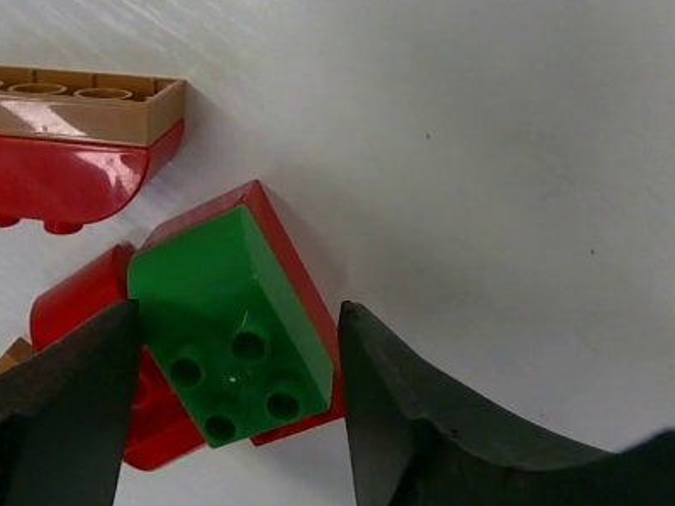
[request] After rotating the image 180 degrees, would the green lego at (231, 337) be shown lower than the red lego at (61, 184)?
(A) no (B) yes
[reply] A
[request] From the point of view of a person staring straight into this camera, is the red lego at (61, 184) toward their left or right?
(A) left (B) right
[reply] B
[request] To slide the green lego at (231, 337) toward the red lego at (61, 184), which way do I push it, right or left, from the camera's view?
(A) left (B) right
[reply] A
